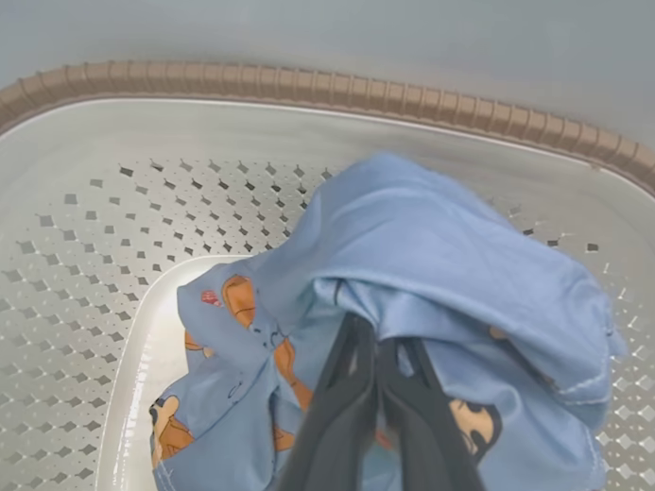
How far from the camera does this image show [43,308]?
210mm

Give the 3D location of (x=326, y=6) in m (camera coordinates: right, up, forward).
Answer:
(0.000, 0.066, 0.126)

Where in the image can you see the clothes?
(447, 261)

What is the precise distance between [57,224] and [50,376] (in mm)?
73

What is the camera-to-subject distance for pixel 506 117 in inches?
5.73

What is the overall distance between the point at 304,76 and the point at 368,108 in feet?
0.076

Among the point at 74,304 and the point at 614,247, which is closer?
the point at 614,247

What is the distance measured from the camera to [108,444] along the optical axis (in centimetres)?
24.4

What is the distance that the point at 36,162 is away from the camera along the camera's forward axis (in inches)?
6.72

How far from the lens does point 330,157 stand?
0.603ft

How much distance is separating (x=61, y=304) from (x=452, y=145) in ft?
0.606

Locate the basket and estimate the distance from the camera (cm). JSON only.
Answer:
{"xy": [332, 85], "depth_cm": 14.8}

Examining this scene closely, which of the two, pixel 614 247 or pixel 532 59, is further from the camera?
pixel 614 247

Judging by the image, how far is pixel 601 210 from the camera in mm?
165

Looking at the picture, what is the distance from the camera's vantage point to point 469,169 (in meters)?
0.171

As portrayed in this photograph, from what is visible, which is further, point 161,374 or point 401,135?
point 161,374

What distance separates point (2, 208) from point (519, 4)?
0.181 m

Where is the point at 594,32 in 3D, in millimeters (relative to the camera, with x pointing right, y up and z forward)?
(71, 57, 114)

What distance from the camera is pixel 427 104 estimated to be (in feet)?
0.484
